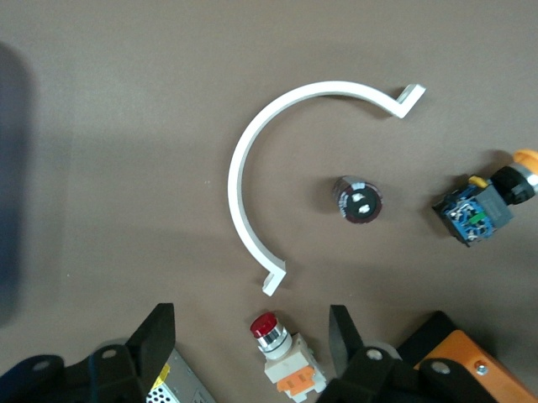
Query: If this photo were printed and then turned round through a half circle, which side would the capacitor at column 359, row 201 be on, left or right?
A: right
B: left
Result: B
Query: Which half of the photo would you search to find the capacitor, left or right?
A: left
B: right
Result: B
